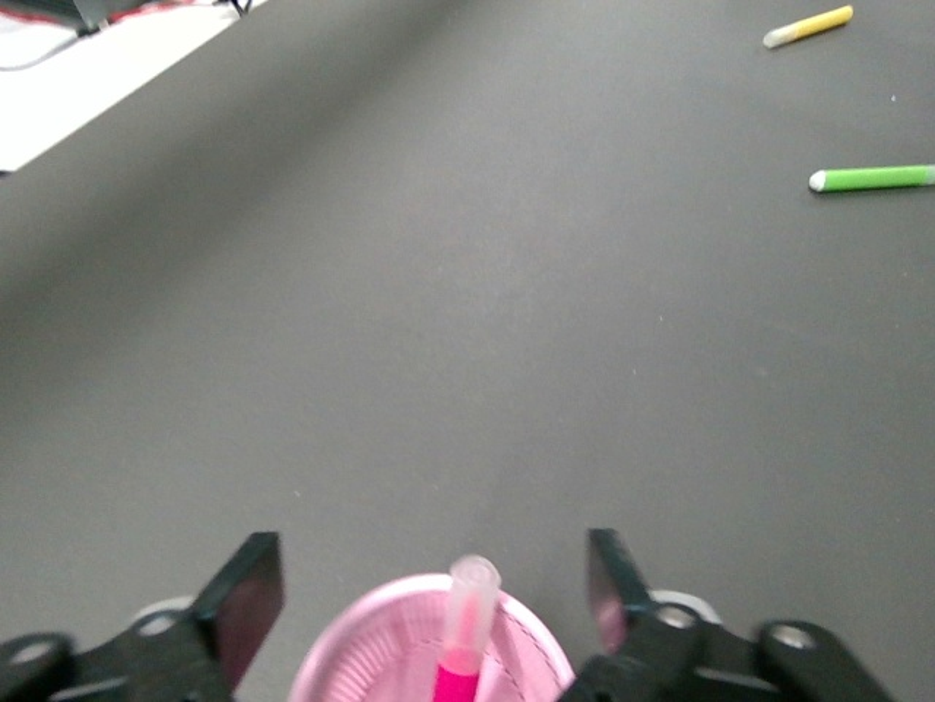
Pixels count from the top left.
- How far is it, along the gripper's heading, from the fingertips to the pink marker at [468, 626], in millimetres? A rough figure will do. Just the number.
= 22
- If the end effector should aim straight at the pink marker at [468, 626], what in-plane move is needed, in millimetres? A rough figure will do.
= 9 right and 30 down
